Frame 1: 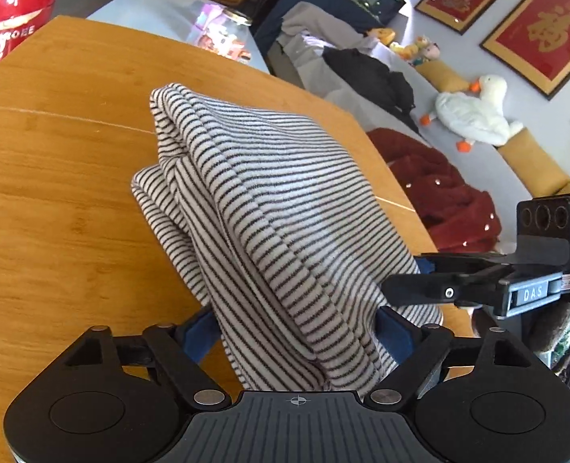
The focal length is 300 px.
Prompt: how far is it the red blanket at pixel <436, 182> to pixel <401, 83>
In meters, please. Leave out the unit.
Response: 0.77

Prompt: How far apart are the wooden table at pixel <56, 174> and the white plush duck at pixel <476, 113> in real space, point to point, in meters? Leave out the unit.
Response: 1.74

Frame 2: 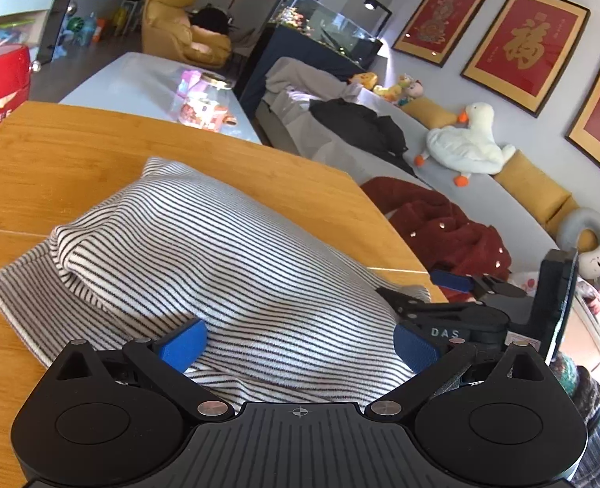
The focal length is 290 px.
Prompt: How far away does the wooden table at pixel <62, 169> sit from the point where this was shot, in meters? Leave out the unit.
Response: 0.20

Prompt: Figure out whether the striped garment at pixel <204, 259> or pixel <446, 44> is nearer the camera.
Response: striped garment at pixel <204, 259>

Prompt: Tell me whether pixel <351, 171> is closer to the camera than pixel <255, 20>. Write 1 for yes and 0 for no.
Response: 1

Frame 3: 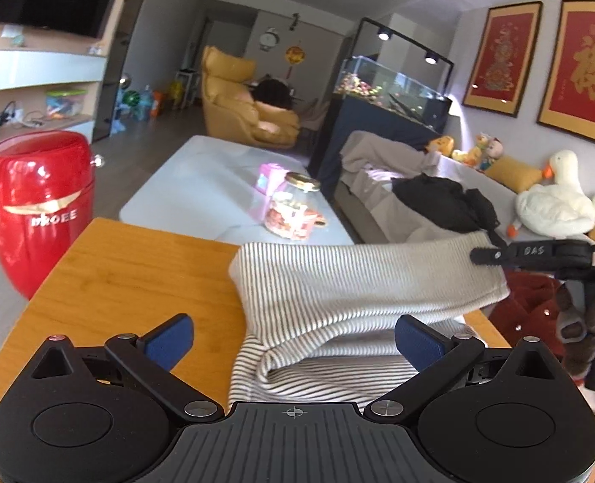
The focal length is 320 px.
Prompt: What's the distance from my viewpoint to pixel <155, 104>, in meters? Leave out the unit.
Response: 3.72

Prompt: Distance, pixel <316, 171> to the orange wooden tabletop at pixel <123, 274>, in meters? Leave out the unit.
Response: 2.38

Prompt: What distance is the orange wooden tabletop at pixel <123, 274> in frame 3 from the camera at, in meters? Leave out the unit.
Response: 0.28

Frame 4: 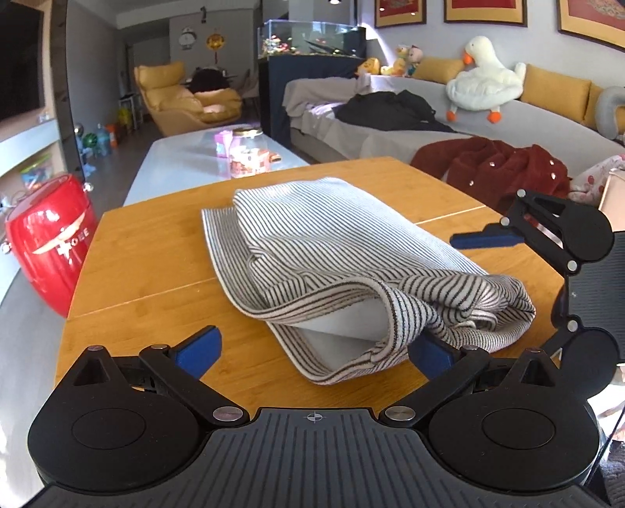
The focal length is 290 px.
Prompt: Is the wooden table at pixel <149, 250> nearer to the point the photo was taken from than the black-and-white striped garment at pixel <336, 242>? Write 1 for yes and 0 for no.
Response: 0

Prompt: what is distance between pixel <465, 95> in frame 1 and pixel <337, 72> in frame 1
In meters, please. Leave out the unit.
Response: 0.82

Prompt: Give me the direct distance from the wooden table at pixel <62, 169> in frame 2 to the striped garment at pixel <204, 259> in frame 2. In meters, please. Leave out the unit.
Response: 0.19

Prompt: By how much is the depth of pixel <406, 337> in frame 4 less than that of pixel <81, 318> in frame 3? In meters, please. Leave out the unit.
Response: 0.08

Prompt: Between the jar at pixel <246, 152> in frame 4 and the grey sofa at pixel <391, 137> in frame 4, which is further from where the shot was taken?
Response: grey sofa

